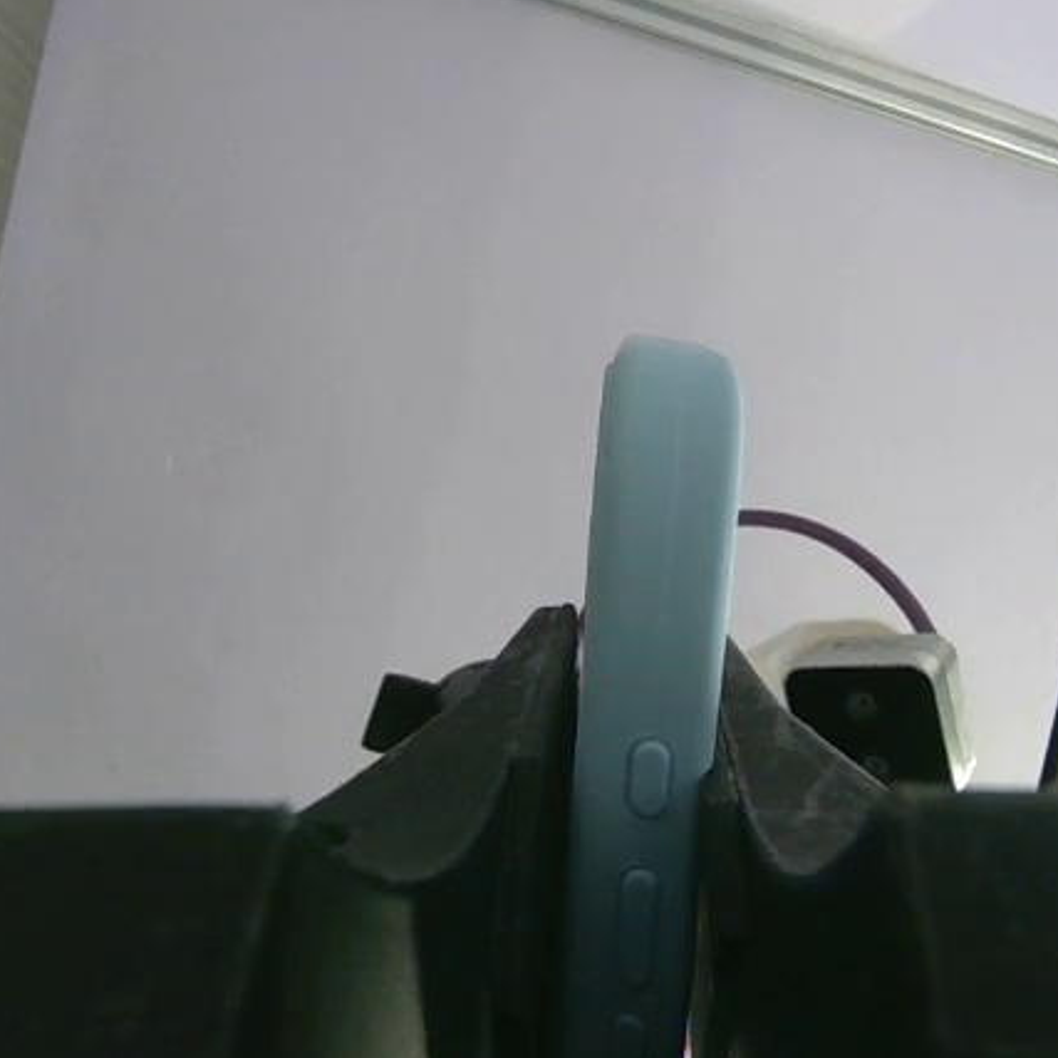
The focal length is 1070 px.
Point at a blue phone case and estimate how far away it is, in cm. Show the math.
Location: (672, 395)
Edges: (577, 710), (715, 723)
Apparent size = √((715 - 577)² + (723 - 710)²) = 139 px
Physical size ≈ 1.2 cm
Distance from the camera = focal length · physical size / apparent size = 1070 · 1.2 / 139 = 9.2 cm
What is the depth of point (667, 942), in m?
0.091
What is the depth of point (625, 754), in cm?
9.3
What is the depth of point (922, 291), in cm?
92.9
